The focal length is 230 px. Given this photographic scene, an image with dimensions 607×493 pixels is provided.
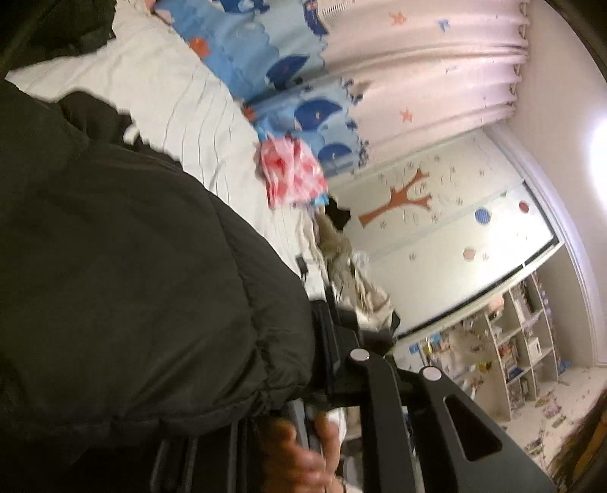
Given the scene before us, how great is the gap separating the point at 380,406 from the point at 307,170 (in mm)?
1108

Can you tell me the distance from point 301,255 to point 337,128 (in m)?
0.772

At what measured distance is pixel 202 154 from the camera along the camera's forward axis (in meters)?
0.456

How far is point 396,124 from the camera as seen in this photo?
1.211 m

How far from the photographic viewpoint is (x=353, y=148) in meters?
1.364

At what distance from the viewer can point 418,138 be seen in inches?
54.92

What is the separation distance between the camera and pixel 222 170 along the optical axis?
53.8cm

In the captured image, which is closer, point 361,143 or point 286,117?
point 286,117

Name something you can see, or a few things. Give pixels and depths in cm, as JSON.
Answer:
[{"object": "white striped bed sheet", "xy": [189, 99], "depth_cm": 45.4}]

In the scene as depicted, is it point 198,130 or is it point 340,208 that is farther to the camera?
point 340,208

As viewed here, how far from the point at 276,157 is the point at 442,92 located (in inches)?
43.90

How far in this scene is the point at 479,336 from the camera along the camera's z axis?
1.478 m

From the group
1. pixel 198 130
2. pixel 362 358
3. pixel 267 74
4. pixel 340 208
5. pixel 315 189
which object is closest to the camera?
pixel 362 358

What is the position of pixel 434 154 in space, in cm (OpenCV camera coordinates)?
(108.9, -81.0, 157.6)

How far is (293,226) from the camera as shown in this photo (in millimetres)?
925

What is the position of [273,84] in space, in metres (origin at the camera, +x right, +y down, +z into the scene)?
(-0.129, -0.757, 0.845)

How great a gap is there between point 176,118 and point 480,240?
1838mm

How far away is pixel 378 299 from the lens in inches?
52.88
